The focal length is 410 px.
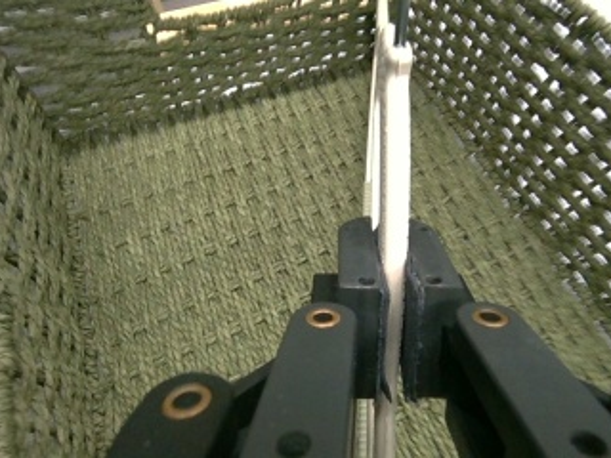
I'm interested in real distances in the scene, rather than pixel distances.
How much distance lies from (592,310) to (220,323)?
0.198 metres

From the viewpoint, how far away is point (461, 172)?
10.31 inches

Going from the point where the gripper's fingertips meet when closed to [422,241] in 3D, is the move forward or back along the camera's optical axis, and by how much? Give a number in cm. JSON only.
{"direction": "back", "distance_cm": 1.7}

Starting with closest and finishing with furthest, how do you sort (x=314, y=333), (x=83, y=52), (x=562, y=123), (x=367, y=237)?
(x=314, y=333), (x=367, y=237), (x=562, y=123), (x=83, y=52)

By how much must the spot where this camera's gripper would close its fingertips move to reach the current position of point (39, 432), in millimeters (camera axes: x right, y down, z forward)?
(-111, 64, 38)

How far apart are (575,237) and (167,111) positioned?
26.2 centimetres

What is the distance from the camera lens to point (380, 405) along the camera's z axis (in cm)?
8.7

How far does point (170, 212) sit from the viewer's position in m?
0.248

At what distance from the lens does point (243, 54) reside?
268 millimetres

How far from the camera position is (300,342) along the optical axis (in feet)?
0.216

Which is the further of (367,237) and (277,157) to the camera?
(277,157)

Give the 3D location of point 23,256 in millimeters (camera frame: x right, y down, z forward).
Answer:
(-114, 11, 176)

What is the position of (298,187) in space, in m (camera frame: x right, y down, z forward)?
(-0.004, -0.025, 0.255)

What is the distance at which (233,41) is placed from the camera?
0.259 meters

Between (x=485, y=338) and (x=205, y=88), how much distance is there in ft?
0.860

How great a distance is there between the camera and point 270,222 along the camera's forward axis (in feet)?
0.798

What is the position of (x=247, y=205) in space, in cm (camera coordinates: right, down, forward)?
(-3.4, -1.4, 24.9)

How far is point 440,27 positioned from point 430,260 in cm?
22.9

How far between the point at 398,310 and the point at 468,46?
0.211 metres

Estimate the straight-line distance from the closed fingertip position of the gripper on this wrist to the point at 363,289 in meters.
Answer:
0.034

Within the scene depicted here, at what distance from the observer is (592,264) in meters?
0.204

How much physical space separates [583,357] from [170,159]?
26.1cm

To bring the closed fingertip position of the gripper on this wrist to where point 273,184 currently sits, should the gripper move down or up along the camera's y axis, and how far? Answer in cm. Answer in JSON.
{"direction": "up", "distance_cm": 3.4}

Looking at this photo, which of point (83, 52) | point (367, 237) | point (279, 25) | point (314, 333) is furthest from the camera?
point (279, 25)

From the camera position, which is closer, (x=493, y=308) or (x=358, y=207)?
(x=493, y=308)

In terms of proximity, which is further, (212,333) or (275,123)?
(275,123)

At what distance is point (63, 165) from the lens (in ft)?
0.874
